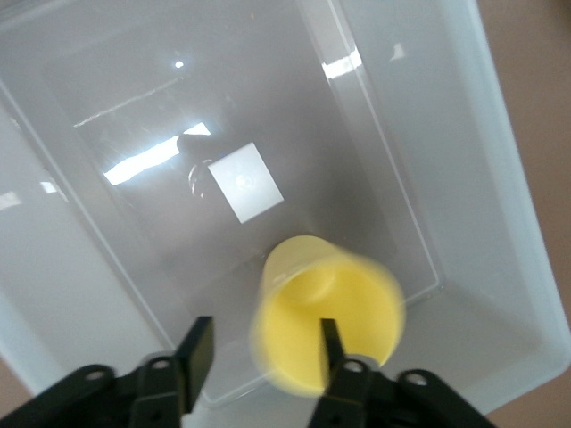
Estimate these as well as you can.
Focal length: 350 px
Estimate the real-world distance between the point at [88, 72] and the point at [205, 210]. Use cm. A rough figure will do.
11 cm
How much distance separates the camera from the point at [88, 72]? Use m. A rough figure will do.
0.21 m
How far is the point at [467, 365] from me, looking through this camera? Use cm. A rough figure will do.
21 cm
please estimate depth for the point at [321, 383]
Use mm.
176 mm
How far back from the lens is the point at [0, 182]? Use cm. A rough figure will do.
19 cm
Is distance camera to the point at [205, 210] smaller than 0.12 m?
No
